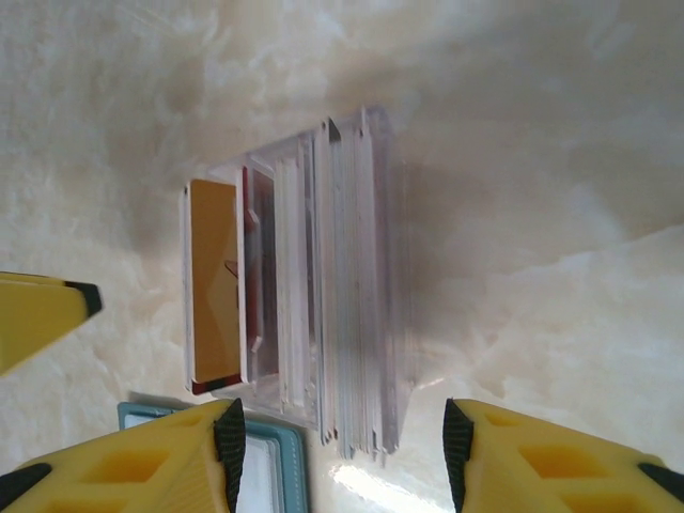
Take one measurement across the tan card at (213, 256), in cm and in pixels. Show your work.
Real size ≈ 8.6 cm
Opposite edges: (212, 181), (217, 380)
Size in the image = √((217 − 212)² + (380 − 181)²) = 199 px
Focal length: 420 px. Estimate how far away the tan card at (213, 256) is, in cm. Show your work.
Depth = focal length × real size ÷ size in the image = 420 × 8.6 ÷ 199 = 18.2 cm
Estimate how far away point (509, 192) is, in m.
0.165
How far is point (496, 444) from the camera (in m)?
0.069
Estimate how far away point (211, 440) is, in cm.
7.4
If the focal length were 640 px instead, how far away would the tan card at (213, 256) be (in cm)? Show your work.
Depth = focal length × real size ÷ size in the image = 640 × 8.6 ÷ 199 = 27.7 cm
